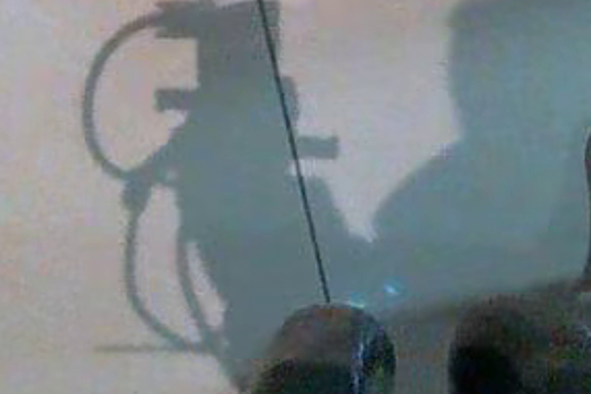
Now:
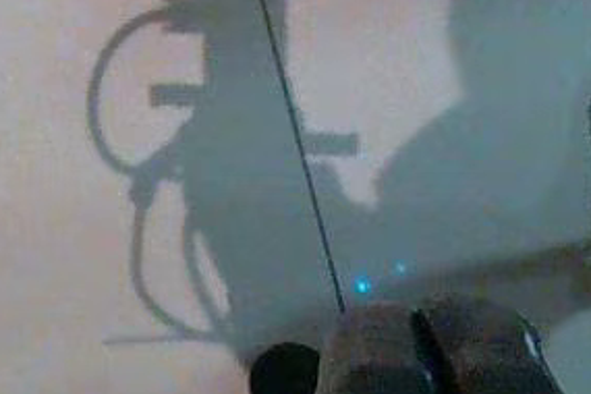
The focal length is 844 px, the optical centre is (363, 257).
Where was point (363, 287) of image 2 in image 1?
hidden
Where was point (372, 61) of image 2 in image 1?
[373, 96]
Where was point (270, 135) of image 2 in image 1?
[270, 165]
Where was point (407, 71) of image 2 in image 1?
[407, 107]
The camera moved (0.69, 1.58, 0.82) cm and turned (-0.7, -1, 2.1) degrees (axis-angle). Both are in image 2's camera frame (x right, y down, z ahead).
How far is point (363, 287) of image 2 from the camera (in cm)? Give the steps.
Same point in image 1: hidden, so can't triangulate
Estimated depth ≈ 63.2 cm
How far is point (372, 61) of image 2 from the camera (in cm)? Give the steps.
Same point in image 1: (373, 96)
Lens distortion: small
With the camera's turn undone = (373, 96) rotated by (0.7, 1, -2.1) degrees = (382, 85)
Shift in y = 85 − 61 = 24 px
Pixels from centre = 85 − 257 = -172 px
Depth = (focal length × move down − pixels from centre × move ahead) / shift = (844 × 1.58 − (-172) × 0.82) / 24 = (1333.52 − (-141.04)) / 24 = 1474.56 / 24 = 61.4 cm
